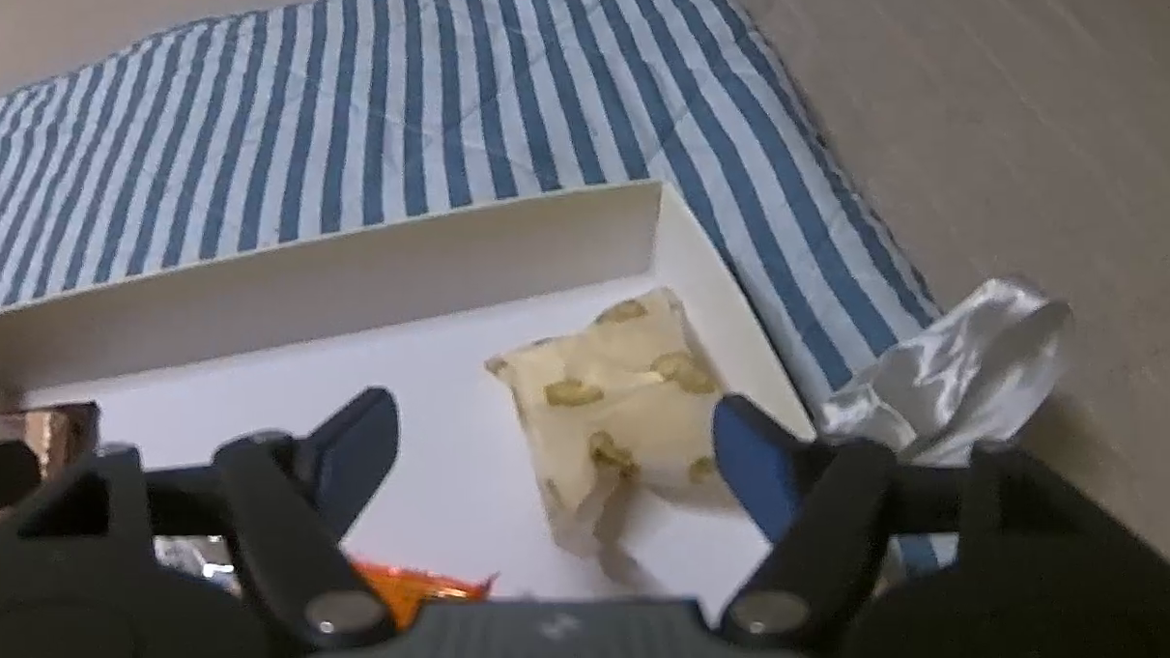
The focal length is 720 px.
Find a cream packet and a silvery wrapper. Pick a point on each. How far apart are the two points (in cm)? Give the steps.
Cream packet: pixel (616, 406), depth: about 21.5 cm
Silvery wrapper: pixel (955, 367), depth: about 20.5 cm
Gap in the image plane: about 11.1 cm
Depth gap = 21.5 - 20.5 = 1.0 cm
Total distance = sqrt(gap in the image plane^2 + depth gap^2) = sqrt(11.1^2 + 1.0^2) = 11.1 cm
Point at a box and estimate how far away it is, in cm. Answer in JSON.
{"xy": [317, 275], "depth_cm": 26.3}
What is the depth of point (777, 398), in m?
0.21
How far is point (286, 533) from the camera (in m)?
0.07
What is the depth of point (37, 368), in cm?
25.0
